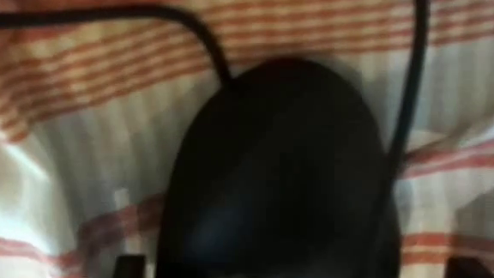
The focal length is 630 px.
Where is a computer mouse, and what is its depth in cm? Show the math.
Pixel: (267, 232)
Edge pixels: (162, 221), (399, 259)
Span in the image = √((399 − 162)² + (259 − 221)²) = 240 px
Actual span ≈ 5.8 cm
Distance from the camera = focal length × actual span / span in the image = 630 × 5.8 / 240 = 15.2 cm
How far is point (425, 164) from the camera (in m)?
0.155
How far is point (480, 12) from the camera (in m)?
0.136
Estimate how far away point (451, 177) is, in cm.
15.7
